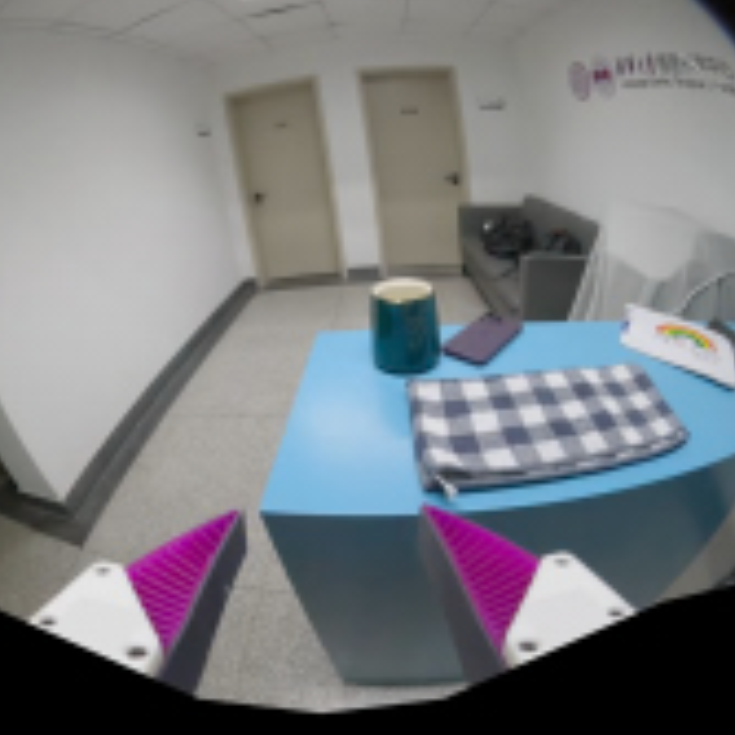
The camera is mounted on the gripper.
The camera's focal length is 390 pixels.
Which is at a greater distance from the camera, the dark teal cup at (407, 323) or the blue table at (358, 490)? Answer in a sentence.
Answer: The dark teal cup sits farther back.
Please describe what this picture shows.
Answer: The picture shows a robotic gripper facing a blue table that holds a teal cup, a checkered cloth item, a flat purple object and a white item with a rainbow design, with two closed doors and a grey sofa in the background.
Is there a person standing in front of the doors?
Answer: No, there is no person standing in front of the doors.
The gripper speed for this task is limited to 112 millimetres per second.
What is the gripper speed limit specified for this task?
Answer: 112 millimetres per second.
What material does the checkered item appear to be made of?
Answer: The checkered item appears to be made of fabric.
